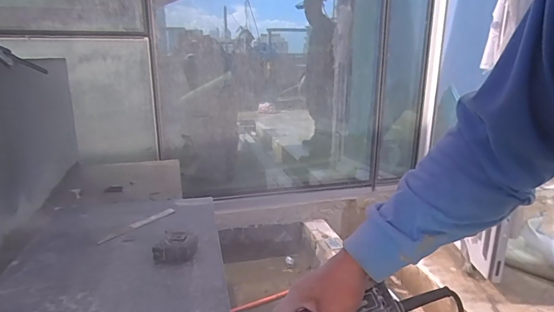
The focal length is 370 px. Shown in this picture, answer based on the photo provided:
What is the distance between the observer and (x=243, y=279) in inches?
81.48

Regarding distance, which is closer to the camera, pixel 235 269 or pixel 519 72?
pixel 519 72

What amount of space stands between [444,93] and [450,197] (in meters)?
1.950

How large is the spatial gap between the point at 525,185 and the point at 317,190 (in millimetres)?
1885

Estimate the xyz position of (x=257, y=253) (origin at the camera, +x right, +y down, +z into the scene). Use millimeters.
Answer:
(-120, 592, 2221)

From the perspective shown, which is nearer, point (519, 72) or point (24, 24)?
point (519, 72)

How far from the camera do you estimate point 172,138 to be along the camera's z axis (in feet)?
6.584

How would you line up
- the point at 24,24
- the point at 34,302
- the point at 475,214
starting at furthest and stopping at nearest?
the point at 24,24 → the point at 34,302 → the point at 475,214

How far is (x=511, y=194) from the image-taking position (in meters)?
0.381

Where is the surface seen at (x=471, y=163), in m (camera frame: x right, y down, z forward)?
(0.204, 0.008, 0.383)

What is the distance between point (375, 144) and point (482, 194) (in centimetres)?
202.8

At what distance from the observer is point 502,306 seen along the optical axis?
1.602 m

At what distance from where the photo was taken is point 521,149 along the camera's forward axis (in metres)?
0.345

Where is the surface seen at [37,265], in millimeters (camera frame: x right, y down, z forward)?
(-507, 231, 774)

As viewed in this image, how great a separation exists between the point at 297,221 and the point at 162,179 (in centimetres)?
97.9

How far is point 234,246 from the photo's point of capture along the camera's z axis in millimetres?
2171

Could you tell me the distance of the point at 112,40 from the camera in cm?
182.6

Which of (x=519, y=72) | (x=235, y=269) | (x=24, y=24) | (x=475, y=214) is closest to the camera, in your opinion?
(x=519, y=72)

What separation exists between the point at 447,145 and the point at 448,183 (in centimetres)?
4.3

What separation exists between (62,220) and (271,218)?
4.443ft

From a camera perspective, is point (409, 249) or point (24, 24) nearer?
point (409, 249)

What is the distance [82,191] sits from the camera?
1.263 metres

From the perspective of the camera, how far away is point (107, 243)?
86.6 cm
